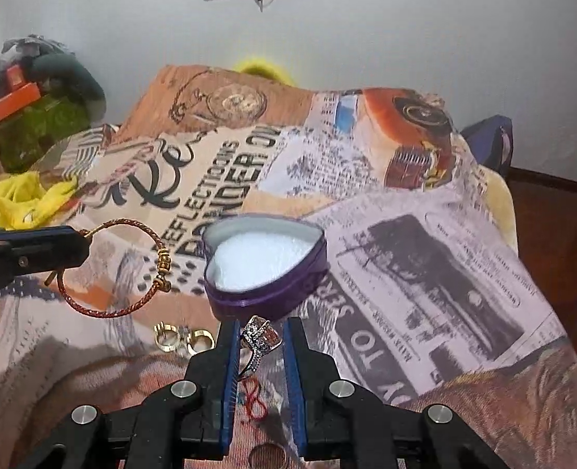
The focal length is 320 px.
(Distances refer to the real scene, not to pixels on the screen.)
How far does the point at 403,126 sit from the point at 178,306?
1.980 ft

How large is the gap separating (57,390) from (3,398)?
0.197 feet

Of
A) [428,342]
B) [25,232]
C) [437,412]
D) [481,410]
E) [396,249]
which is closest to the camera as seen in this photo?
[437,412]

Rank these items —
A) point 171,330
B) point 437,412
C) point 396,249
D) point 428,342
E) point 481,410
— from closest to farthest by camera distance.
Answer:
point 437,412
point 481,410
point 428,342
point 171,330
point 396,249

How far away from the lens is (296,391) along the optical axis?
8.0 centimetres

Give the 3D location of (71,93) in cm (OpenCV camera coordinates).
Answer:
(-115.7, -79.6, 133.8)

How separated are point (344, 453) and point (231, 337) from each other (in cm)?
5.5

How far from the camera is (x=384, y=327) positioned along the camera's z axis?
0.21 m

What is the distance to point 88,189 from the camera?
50.3 centimetres

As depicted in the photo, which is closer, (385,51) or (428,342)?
(428,342)

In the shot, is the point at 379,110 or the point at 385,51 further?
the point at 385,51

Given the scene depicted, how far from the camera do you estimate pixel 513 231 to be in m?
0.44

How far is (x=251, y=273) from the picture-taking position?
9.20 inches

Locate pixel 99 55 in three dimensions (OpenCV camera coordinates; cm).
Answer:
(-99.2, -99.8, 132.7)

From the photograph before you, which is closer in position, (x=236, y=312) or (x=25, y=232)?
(x=25, y=232)

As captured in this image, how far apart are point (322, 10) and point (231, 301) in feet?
4.60

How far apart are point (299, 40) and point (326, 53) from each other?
135 mm

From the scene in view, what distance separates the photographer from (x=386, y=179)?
411 millimetres

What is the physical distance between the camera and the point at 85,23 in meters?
1.19

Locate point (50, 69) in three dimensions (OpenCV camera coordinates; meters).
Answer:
(-1.169, -0.866, 1.134)

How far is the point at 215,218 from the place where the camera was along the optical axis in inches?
13.38

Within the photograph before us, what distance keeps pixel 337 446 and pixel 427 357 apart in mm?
144

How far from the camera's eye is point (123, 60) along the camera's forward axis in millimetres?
1354
